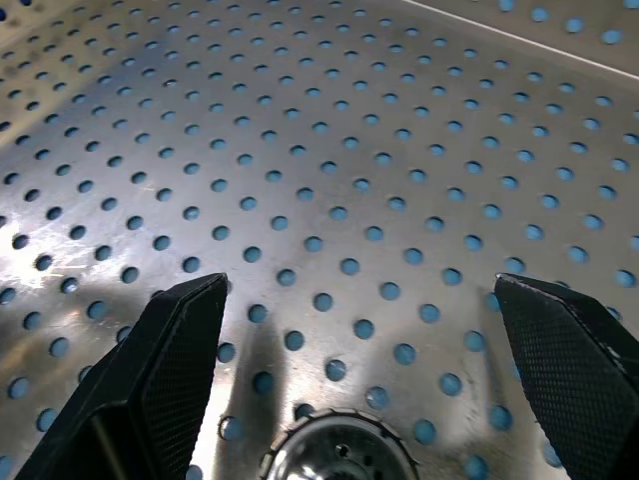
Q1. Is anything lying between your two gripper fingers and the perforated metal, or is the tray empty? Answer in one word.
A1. Empty

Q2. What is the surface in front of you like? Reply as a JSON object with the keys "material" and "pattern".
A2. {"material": "metal", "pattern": "rows of round holes"}

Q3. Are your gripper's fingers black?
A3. Yes, they are black.

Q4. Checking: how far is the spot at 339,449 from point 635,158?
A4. Around 5.8 inches

